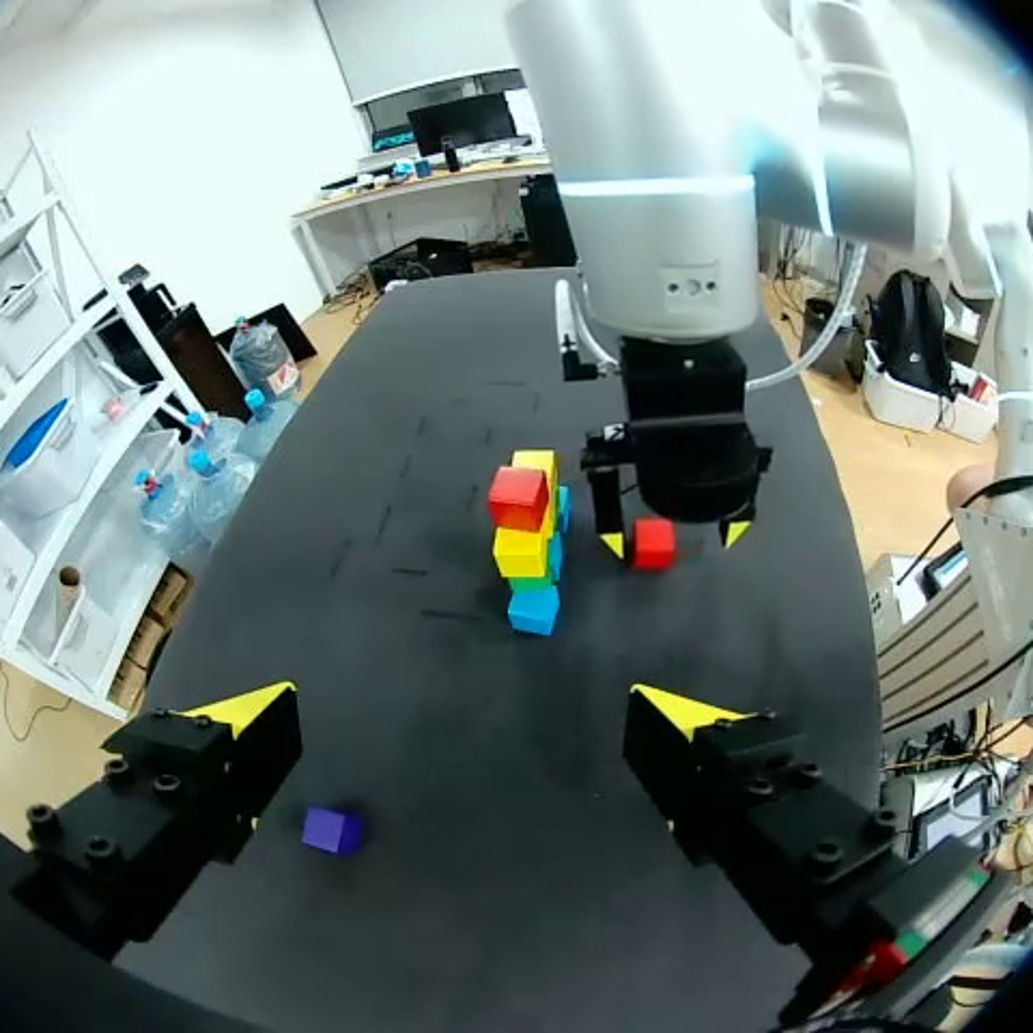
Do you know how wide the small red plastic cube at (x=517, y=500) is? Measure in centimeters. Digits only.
3.6
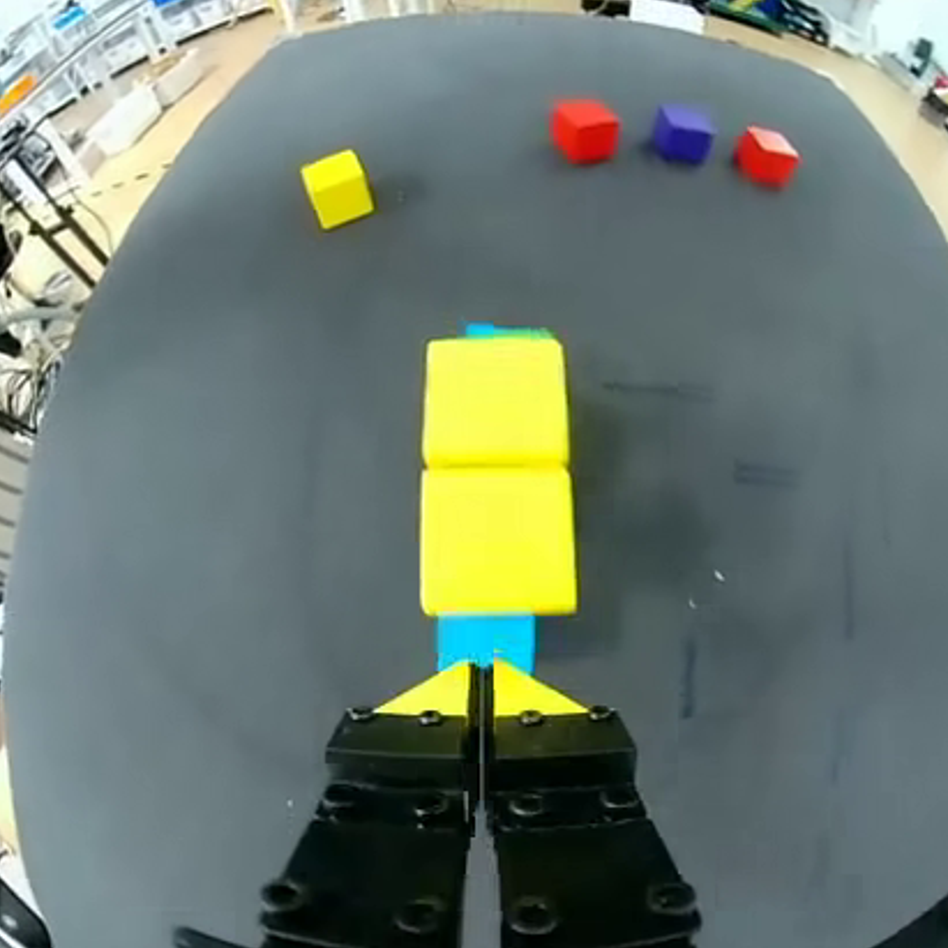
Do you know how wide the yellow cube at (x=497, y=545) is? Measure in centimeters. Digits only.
3.1
